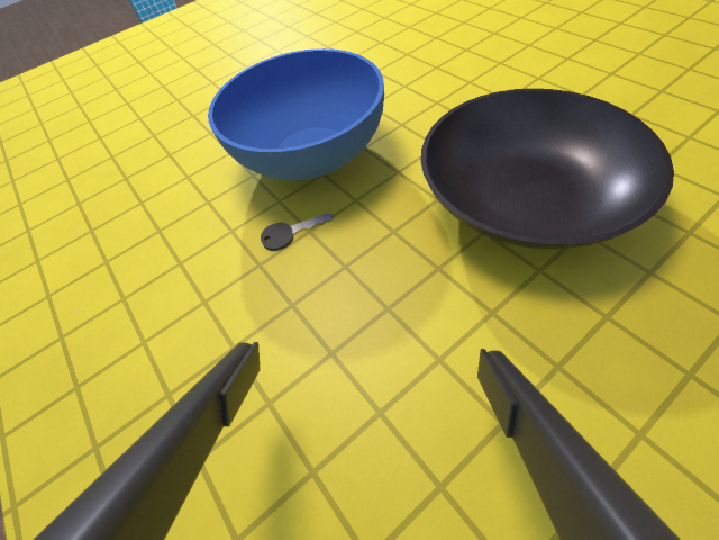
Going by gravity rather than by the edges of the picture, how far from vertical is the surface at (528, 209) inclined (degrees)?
around 90 degrees
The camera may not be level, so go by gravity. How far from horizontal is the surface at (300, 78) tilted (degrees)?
around 70 degrees
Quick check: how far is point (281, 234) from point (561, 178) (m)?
around 0.18 meters
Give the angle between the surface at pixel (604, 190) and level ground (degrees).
around 30 degrees
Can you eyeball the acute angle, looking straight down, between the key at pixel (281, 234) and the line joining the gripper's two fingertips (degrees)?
around 13 degrees
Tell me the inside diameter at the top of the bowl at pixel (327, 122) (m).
around 0.11 meters
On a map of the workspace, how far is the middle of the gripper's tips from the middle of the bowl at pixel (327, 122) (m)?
around 0.18 meters
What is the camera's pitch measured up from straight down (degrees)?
around 35 degrees
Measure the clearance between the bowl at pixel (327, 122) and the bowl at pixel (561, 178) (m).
around 0.03 meters
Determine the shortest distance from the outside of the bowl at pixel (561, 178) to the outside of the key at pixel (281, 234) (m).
around 0.06 meters
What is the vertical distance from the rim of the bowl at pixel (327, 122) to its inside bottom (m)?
around 0.04 meters
